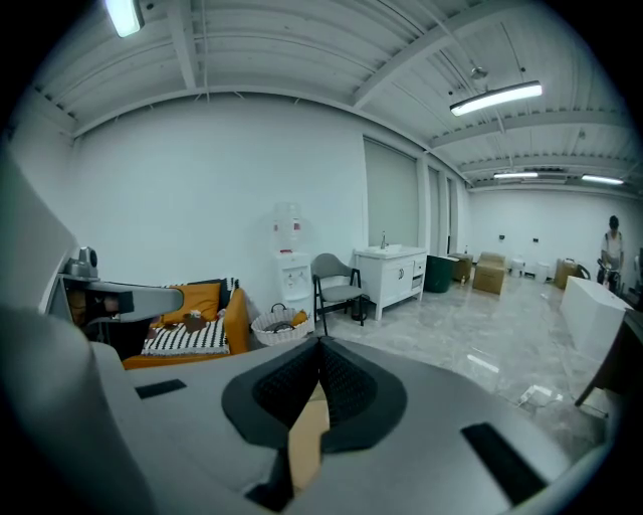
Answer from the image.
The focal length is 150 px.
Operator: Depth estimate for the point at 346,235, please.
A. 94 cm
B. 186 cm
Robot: B.
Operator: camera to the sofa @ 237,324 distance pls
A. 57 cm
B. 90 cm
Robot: B.
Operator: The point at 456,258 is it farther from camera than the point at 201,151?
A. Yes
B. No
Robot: A.
